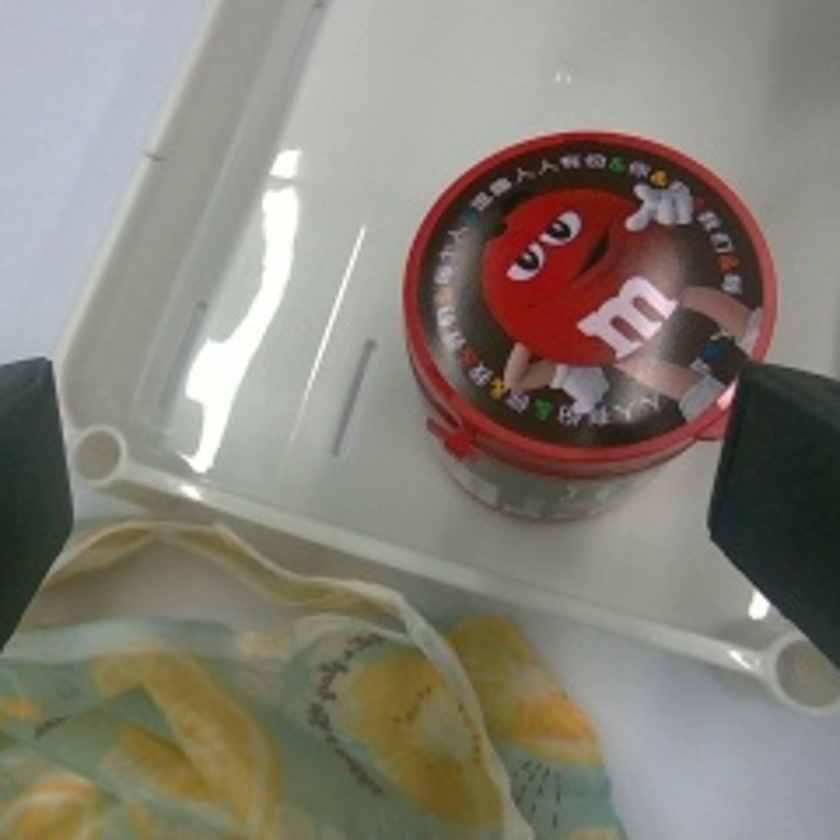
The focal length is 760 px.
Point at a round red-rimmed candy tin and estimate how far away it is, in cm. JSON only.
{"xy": [593, 288], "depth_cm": 13.3}
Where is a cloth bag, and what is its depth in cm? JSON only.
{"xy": [337, 726], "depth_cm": 16.6}
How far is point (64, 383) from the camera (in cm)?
19.6
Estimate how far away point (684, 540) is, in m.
0.192
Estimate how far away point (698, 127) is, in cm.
22.4
